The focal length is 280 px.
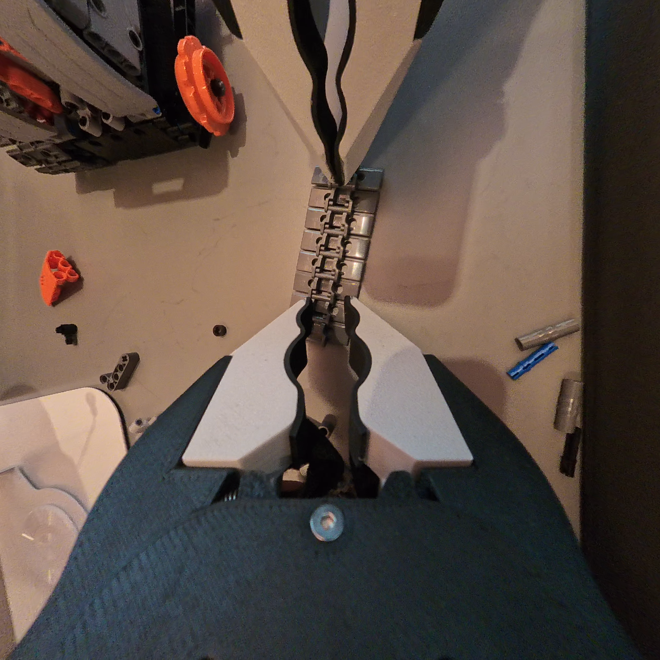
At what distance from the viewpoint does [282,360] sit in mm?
92

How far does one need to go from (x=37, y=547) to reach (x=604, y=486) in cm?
37.4

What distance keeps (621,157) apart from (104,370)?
12.48 inches

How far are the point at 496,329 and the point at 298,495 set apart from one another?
0.145 m

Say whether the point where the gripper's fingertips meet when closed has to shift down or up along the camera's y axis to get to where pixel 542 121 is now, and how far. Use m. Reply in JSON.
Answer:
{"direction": "up", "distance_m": 0.082}

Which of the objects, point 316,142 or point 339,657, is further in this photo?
point 316,142

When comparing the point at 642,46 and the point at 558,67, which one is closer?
the point at 642,46

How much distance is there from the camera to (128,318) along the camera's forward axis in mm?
198

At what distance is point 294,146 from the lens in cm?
16.1

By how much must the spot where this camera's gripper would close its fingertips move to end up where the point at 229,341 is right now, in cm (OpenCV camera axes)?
(-6.5, 2.3, 2.7)

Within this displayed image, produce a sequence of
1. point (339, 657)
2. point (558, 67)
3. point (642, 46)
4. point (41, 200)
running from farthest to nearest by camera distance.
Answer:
point (41, 200) > point (558, 67) > point (642, 46) > point (339, 657)

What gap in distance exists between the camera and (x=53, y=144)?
0.160m

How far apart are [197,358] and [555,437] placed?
0.206m

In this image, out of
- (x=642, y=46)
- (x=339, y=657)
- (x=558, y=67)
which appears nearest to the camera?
(x=339, y=657)

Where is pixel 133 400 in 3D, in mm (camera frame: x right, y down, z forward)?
(-142, 51, 201)

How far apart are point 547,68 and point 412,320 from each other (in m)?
0.130

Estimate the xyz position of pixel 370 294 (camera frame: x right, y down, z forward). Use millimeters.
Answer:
(22, -20, 154)

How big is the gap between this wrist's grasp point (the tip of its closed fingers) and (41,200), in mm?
247

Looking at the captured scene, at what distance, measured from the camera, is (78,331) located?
0.693ft

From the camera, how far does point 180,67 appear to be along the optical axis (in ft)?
0.436

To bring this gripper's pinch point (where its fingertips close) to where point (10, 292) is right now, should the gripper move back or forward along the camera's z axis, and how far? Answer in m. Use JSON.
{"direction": "forward", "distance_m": 0.076}

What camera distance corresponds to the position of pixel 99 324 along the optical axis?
0.674 feet

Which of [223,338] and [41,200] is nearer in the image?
[223,338]

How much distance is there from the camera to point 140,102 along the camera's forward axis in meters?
0.125

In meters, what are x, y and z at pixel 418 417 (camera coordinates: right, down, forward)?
(0.023, 0.023, 0.073)

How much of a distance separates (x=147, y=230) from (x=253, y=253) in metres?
0.083

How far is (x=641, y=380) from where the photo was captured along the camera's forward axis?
110 mm
